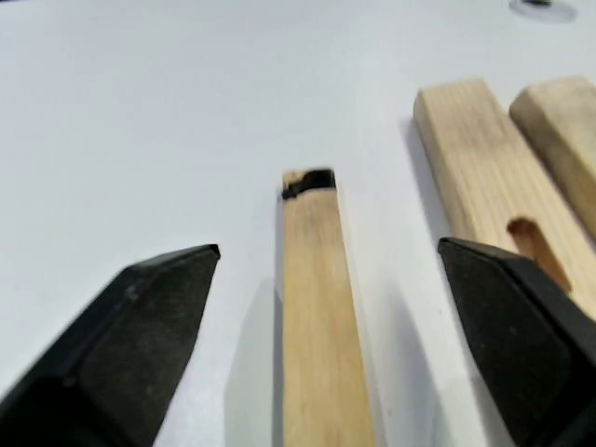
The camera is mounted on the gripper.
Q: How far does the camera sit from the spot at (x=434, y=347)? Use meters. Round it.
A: 0.11
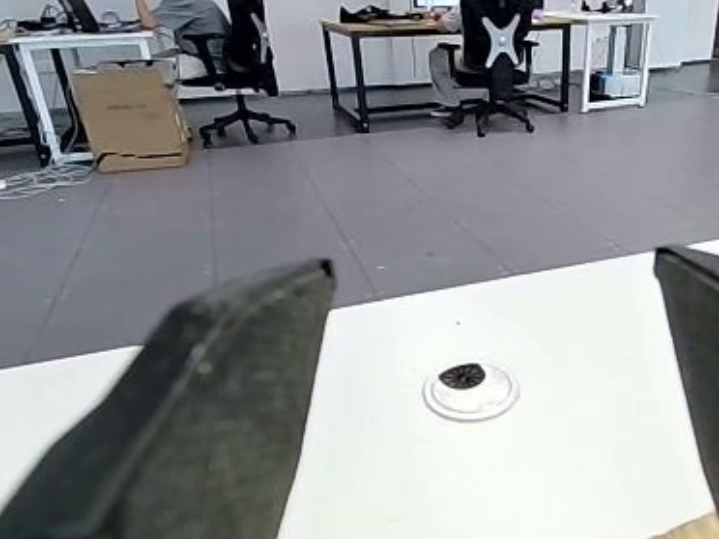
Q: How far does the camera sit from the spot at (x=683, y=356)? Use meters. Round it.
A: 0.08
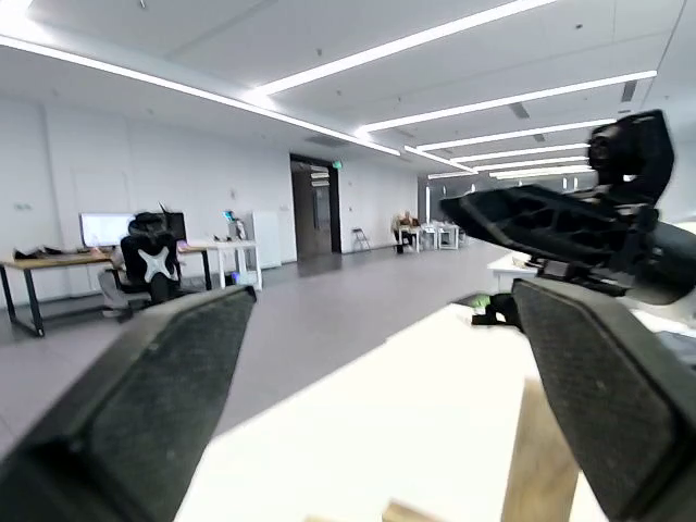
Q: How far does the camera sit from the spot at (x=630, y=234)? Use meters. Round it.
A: 0.18
